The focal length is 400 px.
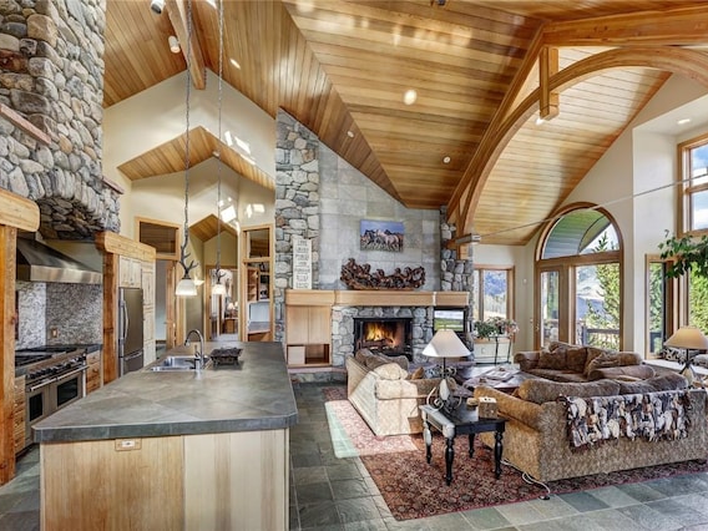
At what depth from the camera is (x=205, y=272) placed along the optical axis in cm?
1163

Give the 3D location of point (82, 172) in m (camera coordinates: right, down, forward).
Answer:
(-3.33, -1.14, 4.95)

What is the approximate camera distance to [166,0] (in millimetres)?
5008

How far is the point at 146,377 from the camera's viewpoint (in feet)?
10.9

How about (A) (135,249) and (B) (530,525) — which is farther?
(A) (135,249)

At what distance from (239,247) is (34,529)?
7184 mm

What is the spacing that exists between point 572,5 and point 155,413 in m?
5.70

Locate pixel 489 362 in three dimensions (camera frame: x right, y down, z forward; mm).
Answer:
(3451, 2461, 10070)

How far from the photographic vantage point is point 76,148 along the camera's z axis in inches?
189

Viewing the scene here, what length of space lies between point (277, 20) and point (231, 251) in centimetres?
796

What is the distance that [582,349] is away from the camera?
6904mm

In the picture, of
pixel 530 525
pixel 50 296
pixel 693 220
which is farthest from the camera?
pixel 693 220

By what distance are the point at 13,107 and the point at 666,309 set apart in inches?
411

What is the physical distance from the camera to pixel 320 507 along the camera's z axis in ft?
10.7

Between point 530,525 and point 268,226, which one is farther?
point 268,226

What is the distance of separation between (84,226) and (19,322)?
56.3 inches

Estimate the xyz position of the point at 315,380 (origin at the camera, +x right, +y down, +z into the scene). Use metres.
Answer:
(-0.73, 2.23, 7.70)

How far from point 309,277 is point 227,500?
5.75 meters

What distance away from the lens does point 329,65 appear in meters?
5.61

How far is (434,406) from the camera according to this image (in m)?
4.17

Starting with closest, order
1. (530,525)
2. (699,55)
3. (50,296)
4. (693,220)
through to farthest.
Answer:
(530,525)
(699,55)
(50,296)
(693,220)

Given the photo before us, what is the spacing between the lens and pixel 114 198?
237 inches
